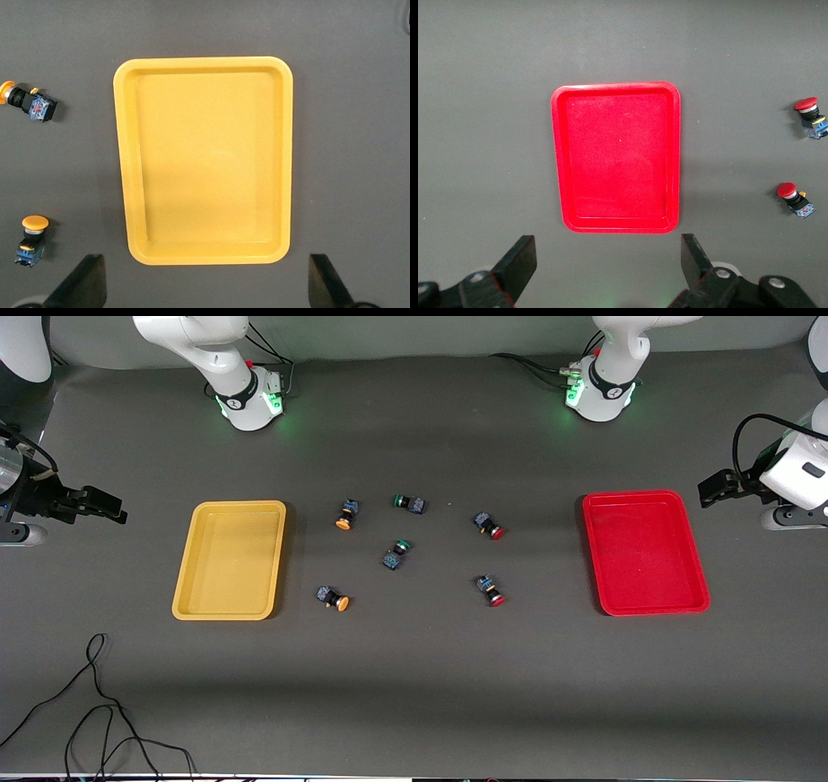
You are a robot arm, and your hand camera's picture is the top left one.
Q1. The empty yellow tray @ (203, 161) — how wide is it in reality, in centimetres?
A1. 26.8 cm

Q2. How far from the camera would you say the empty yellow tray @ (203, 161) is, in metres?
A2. 0.568 m

